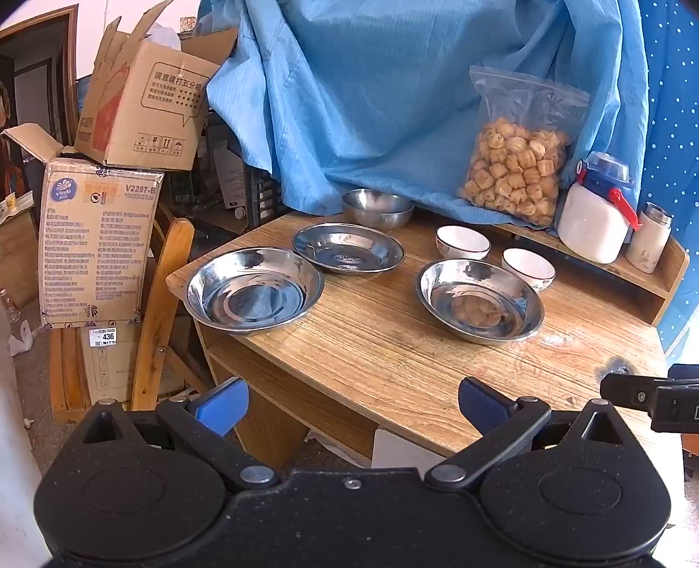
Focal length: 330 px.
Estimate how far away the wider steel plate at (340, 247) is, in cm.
46.1
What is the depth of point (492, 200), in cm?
47.7
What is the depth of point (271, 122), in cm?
48.4
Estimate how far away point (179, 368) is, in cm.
62.5
